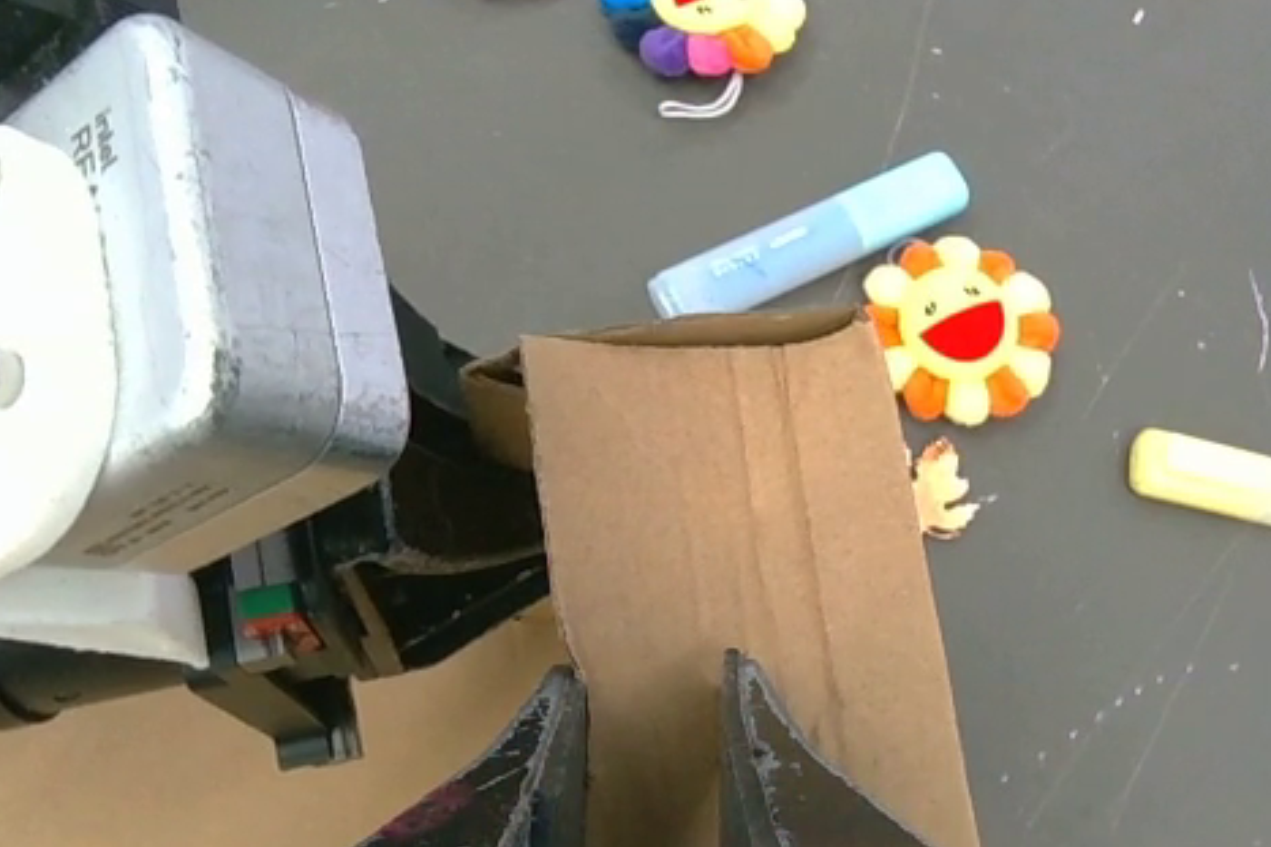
To close the gap between the blue marker at <782, 257> and the yellow marker at <1177, 469> by moving only the yellow marker at <1177, 469>, which way should the arm slide it in the image, left or right? Left.
Dragging the yellow marker at <1177, 469> to the right in the image: toward the centre or away from the centre? Away from the centre.
